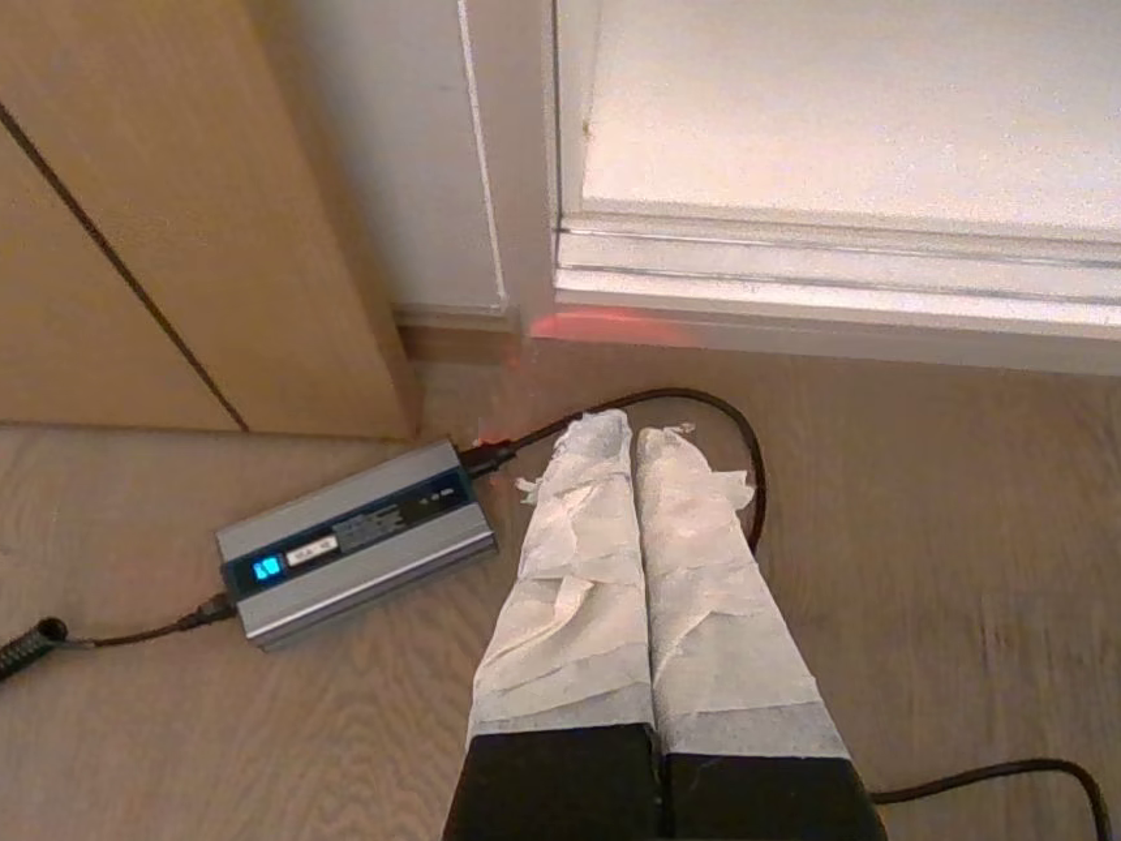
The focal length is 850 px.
the grey charger box maximum length - 8.9 in
width (the grey charger box) - 4.4 in
depth reading for the grey charger box - 29.4 in
